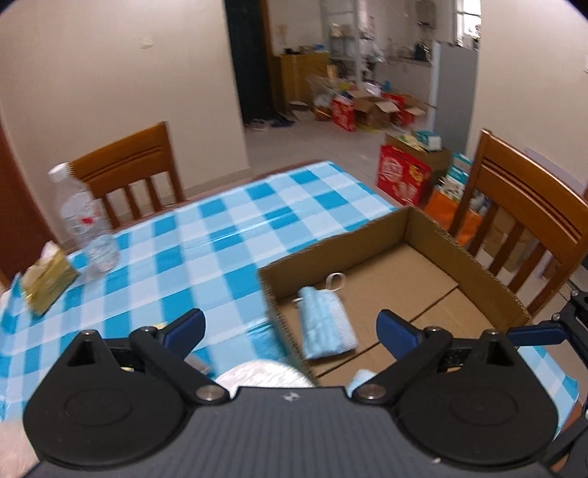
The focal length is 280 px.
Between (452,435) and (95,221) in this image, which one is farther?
(95,221)

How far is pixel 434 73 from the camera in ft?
5.316

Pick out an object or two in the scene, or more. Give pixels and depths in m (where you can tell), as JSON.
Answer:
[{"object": "box", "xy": [473, 265], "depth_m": 0.312}, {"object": "tissue pack", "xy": [48, 279]}]

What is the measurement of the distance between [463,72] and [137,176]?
213.3 centimetres

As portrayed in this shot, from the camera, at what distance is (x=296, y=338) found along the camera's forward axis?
322 millimetres

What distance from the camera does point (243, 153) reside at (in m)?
2.146

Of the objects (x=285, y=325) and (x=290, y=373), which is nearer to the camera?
(x=290, y=373)

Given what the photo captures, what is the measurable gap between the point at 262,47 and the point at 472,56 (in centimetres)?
297.4

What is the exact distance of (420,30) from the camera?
325.1 centimetres

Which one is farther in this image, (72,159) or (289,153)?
(289,153)

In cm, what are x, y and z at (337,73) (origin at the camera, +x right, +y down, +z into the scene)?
(70.8, -264.8, 352.7)

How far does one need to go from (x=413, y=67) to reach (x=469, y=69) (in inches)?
111.31

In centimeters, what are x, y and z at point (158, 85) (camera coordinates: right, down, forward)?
(-92.2, -112.4, 149.2)

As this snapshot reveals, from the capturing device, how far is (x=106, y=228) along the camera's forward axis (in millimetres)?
436

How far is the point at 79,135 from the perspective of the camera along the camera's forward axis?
4.540 ft

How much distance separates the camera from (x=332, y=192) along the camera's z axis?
57.7 centimetres

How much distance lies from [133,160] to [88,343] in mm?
868

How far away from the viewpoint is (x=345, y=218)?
0.505 metres
